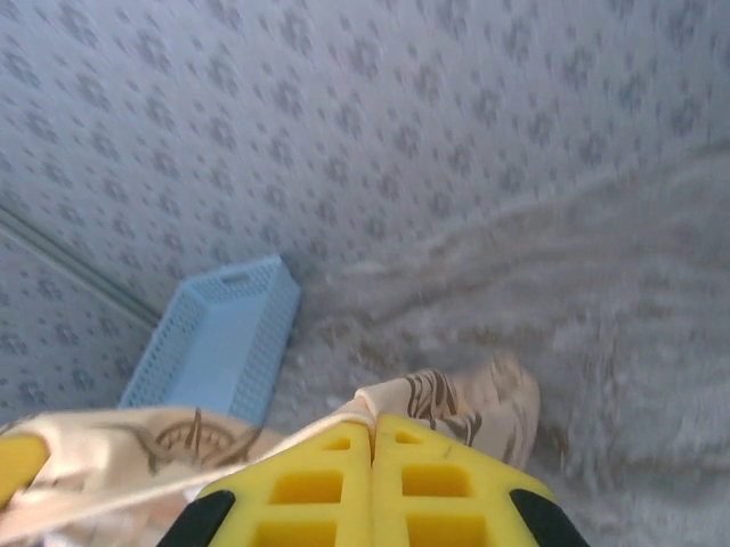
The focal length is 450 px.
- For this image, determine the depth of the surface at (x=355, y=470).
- Depth: 7.0 cm.
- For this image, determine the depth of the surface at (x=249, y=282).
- Depth: 82.3 cm.
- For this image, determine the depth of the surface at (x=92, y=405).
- Depth: 80.3 cm.
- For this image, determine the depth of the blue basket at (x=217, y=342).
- Depth: 82.1 cm.
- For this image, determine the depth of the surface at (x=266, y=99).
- Depth: 59.7 cm.
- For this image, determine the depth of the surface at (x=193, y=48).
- Depth: 55.0 cm.
